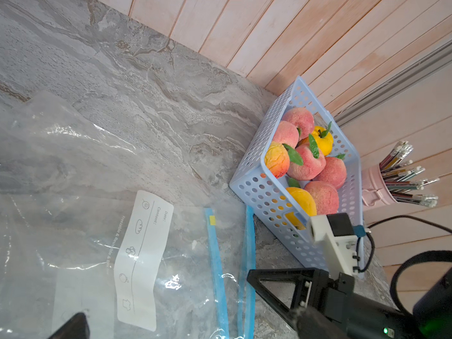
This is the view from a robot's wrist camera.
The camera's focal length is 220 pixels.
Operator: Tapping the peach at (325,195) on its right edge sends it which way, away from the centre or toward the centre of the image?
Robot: toward the centre
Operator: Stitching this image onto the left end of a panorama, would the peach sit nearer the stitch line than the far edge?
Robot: yes
